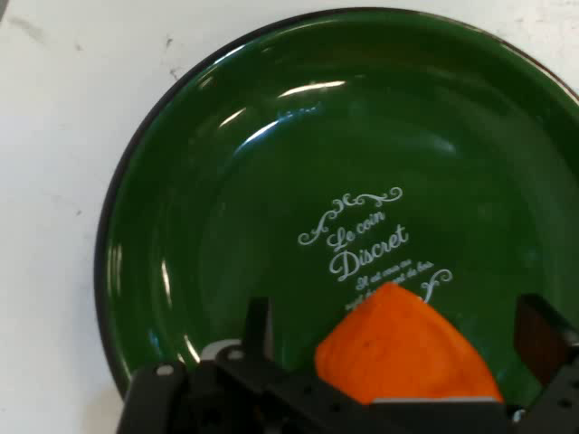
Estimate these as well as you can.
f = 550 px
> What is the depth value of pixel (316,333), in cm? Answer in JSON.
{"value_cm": 23.9}
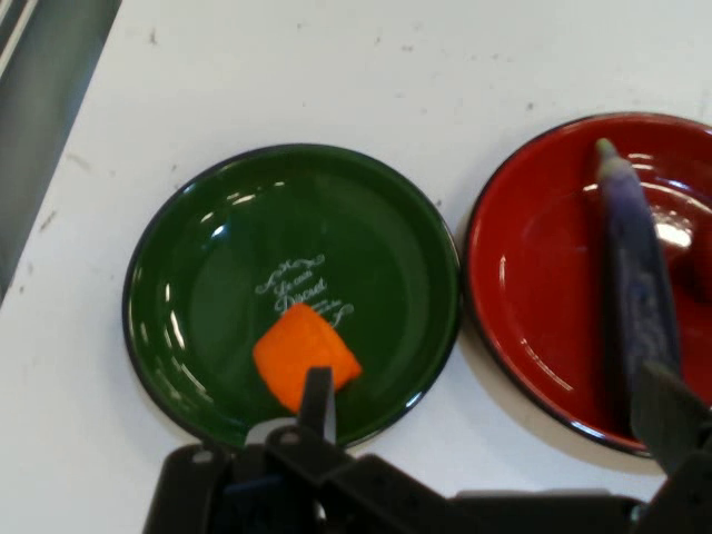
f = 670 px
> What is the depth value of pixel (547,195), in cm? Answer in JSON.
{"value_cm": 48.9}
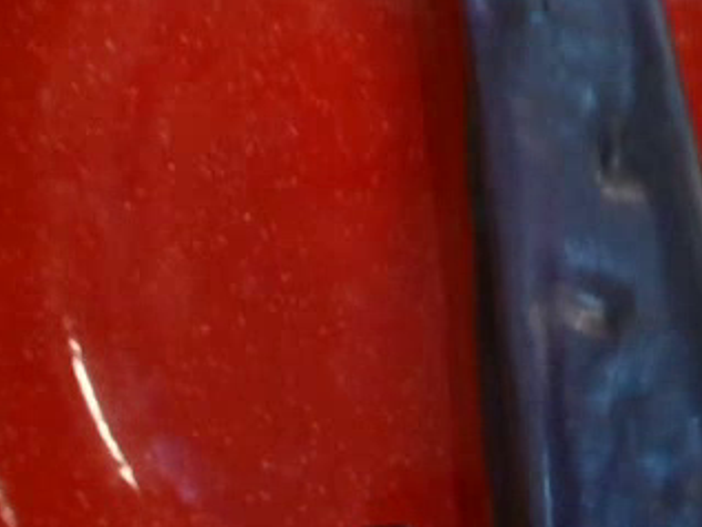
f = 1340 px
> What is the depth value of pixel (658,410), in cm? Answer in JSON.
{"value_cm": 19.6}
